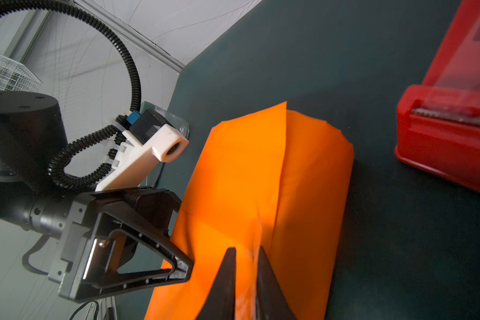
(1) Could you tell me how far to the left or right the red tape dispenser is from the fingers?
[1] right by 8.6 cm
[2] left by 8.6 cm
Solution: 1
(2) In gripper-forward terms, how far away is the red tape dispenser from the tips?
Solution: 1.3 cm.
